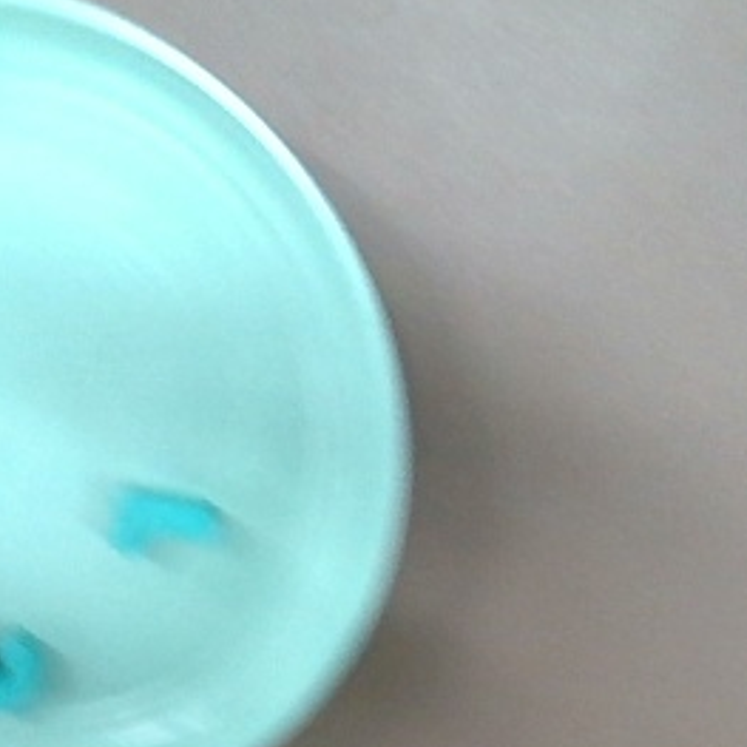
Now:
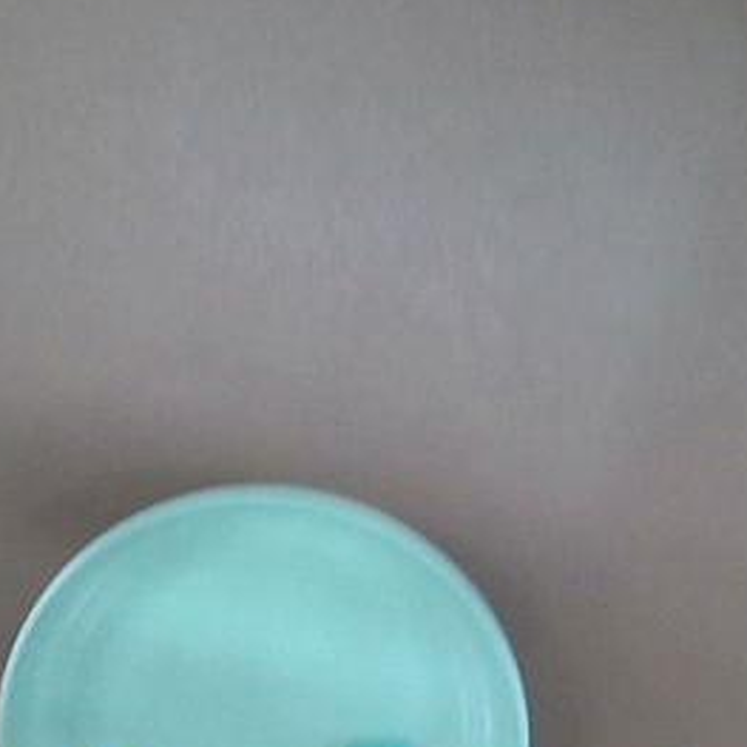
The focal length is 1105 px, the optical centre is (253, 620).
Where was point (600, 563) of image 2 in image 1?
[591, 292]
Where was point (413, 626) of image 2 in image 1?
[268, 313]
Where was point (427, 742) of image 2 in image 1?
[248, 507]
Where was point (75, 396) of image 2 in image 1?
out of view
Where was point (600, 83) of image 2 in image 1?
out of view
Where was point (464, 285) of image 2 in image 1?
out of view
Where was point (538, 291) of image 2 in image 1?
out of view
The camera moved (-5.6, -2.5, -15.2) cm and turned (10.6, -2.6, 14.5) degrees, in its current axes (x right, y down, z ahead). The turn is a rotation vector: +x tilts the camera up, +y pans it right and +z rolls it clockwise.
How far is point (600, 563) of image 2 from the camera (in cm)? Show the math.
Match in image 1: (591, 292)
Lens distortion: small
Without the rotation = (591, 292) rotated by (-10.6, 2.6, -14.5) degrees = (565, 423)
Parallax in y = 423 - 563 = -140 px
Pixels from centre = 423 - 620 = -197 px
Depth = (focal length * move down - pixels from centre * move ahead) / parallax = (1105 * (-2.5) - (-197) * (-15.2)) / (-140) = (-2762.5 - 2994.4) / (-140) = -5756.9 / (-140) = 41.1 cm
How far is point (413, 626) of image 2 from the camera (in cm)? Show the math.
Match in image 1: (268, 313)
Lens distortion: small
Without the rotation = (268, 313) rotated by (-10.6, 2.6, -14.5) degrees = (267, 522)
Parallax in x = 267 - 413 = -146 px
Pixels from centre = 267 - 253 = 14 px
Depth = (focal length * move right - pixels from centre * move ahead) / parallax = (1105 * (-5.6) - 14 * (-15.2)) / (-146) = (-6188 - (-212.8)) / (-146) = -5975.2 / (-146) = 40.9 cm
